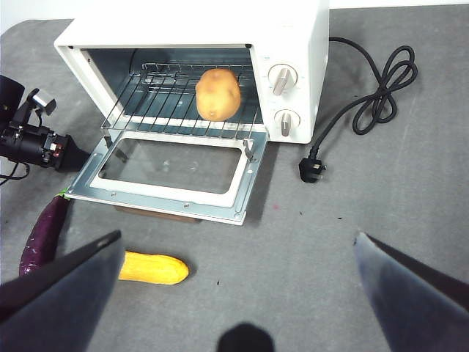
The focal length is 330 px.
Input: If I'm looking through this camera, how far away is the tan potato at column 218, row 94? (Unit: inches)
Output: Roughly 17.5 inches.
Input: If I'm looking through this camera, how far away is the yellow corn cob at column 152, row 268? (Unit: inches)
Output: Roughly 16.7 inches.
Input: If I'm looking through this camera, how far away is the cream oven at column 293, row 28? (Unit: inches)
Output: Roughly 14.9 inches.
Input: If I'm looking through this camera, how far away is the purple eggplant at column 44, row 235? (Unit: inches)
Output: Roughly 19.1 inches.
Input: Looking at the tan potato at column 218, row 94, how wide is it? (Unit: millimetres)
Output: Roughly 64 millimetres.
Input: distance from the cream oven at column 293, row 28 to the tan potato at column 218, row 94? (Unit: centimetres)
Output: Roughly 12.7 centimetres.
